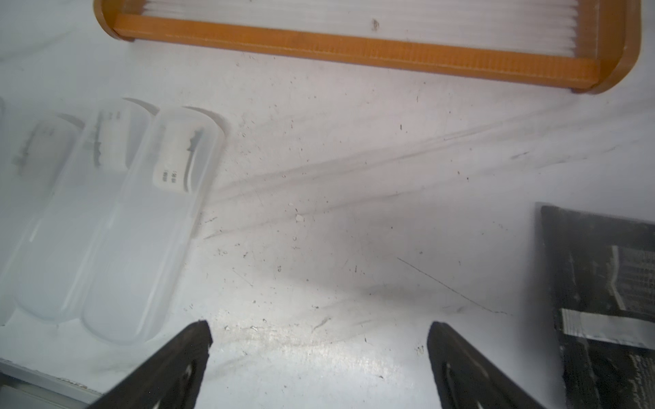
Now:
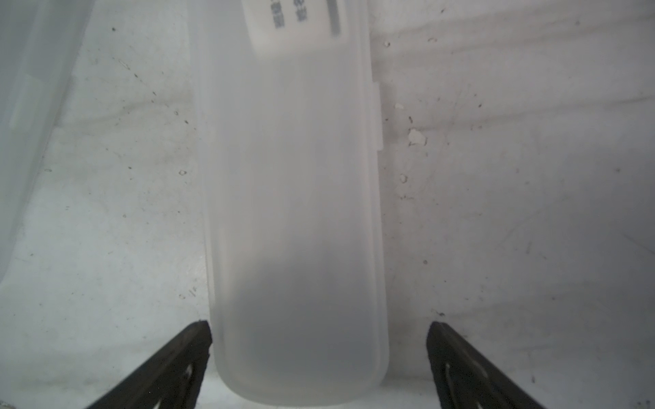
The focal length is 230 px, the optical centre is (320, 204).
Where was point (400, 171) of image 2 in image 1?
[293, 235]
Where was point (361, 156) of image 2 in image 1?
[274, 230]
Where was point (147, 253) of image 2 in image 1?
[168, 288]
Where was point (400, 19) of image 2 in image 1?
[289, 165]
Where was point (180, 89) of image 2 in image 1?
[188, 204]
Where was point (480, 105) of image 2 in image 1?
[327, 202]
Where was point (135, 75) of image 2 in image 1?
[166, 198]
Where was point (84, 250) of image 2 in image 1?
[135, 289]
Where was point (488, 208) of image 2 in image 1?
[335, 250]
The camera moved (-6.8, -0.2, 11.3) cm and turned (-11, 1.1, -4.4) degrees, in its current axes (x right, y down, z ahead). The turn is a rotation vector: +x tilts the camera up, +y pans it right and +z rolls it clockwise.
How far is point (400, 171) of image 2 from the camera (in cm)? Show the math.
Same point in image 1: (293, 235)
Lens distortion: small
Without the rotation = (293, 235) rotated by (11, -1.1, 4.4) degrees = (288, 188)
Shift in x = 288 - 400 = -112 px
Pixels from centre = 288 - 320 = -32 px
Depth = (focal length * move right - pixels from centre * move ahead) / shift = (230 * (-6.8) - (-32) * 11.3) / (-112) = (-1564 - (-361.6)) / (-112) = -1202.4 / (-112) = 10.7 cm
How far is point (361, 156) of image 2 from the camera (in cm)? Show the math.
Same point in image 1: (274, 230)
Lens distortion: small
Without the rotation = (274, 230) rotated by (11, -1.1, 4.4) degrees = (269, 182)
Shift in x = 269 - 361 = -92 px
Pixels from centre = 269 - 320 = -51 px
Depth = (focal length * move right - pixels from centre * move ahead) / shift = (230 * (-6.8) - (-51) * 11.3) / (-92) = (-1564 - (-576.3)) / (-92) = -987.7 / (-92) = 10.7 cm
